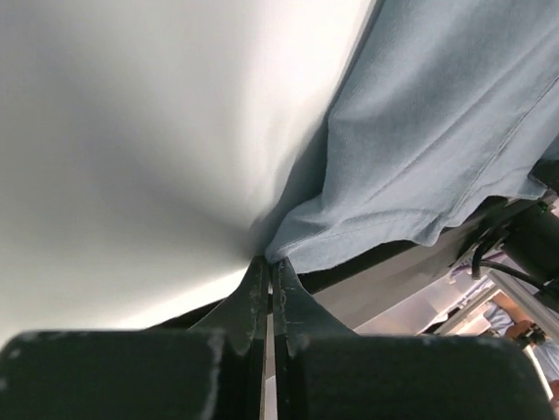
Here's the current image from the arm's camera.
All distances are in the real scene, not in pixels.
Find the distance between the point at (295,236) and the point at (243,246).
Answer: My estimate is 2.0 centimetres.
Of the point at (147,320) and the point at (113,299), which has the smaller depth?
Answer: It looks like the point at (113,299) is nearer.
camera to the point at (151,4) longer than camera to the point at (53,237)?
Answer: no
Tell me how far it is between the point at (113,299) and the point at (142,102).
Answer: I'd say 7.2 centimetres.
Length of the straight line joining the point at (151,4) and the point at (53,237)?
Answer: approx 5.8 centimetres
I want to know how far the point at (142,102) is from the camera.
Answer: Its depth is about 7.7 centimetres.
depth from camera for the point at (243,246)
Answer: Close to 14.4 centimetres.
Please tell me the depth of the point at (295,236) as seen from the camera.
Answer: It's roughly 14.0 centimetres from the lens.
